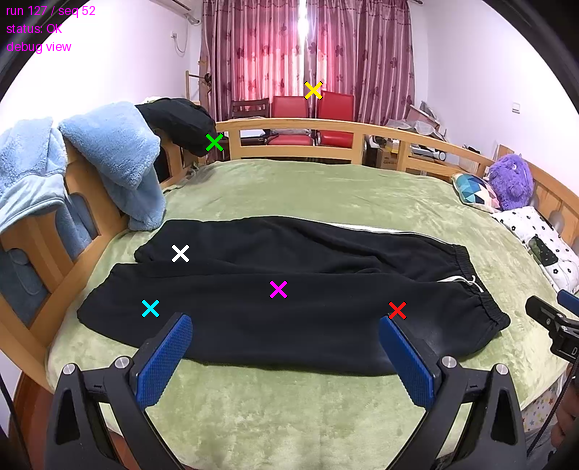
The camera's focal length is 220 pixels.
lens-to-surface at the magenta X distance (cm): 42.1
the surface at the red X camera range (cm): 37.1
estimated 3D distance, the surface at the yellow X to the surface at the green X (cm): 166.3
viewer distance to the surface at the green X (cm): 85.9
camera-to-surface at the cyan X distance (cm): 38.3
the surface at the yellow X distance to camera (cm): 185.2
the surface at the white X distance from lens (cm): 52.2
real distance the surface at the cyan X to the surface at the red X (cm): 48.4
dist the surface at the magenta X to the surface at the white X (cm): 28.0
